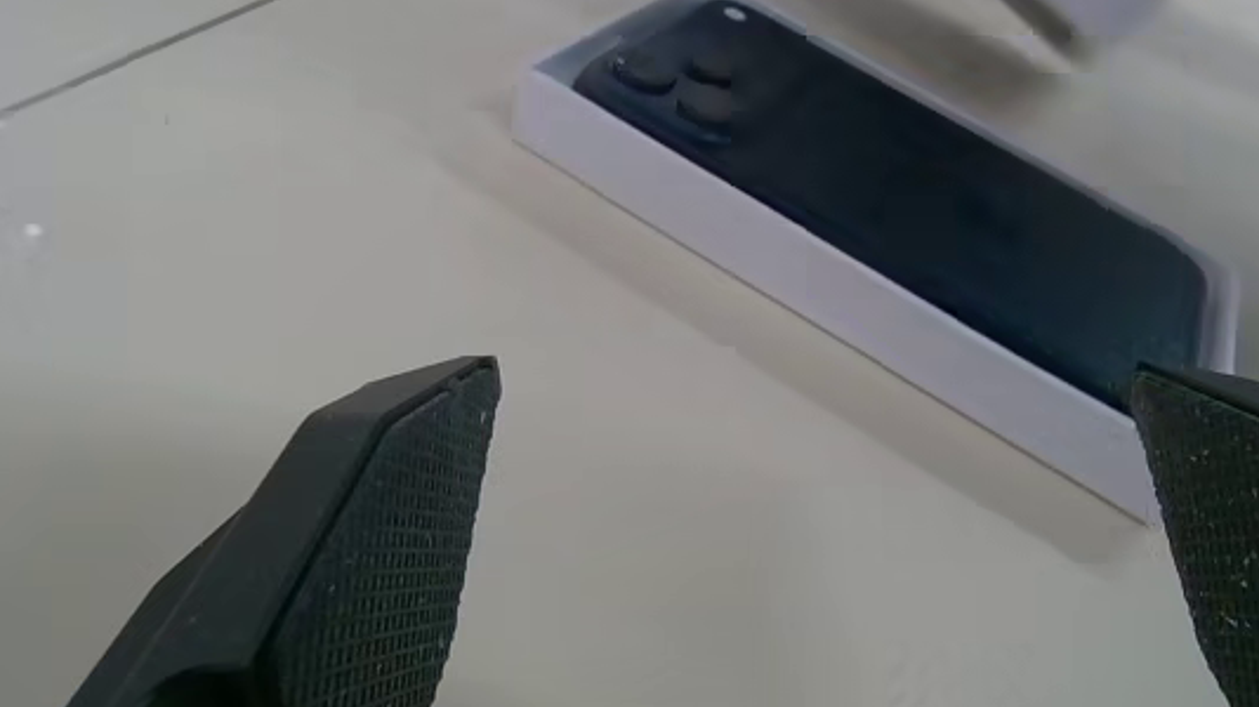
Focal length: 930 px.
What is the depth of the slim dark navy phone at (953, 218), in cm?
21.7
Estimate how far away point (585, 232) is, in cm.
20.9
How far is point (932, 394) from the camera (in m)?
0.202
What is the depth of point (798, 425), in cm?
18.9
